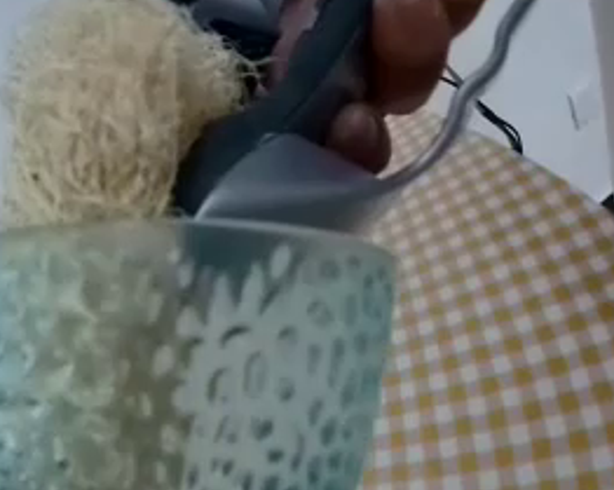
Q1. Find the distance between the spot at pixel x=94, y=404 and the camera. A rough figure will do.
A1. roughly 0.05 m

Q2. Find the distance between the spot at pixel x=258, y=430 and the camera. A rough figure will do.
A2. roughly 0.06 m

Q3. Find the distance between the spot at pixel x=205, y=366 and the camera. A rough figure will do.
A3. roughly 0.06 m

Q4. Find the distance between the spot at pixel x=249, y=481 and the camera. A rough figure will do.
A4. roughly 0.06 m

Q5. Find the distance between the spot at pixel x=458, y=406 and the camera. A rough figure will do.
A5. roughly 0.21 m

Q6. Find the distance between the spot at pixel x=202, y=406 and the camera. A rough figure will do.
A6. roughly 0.06 m

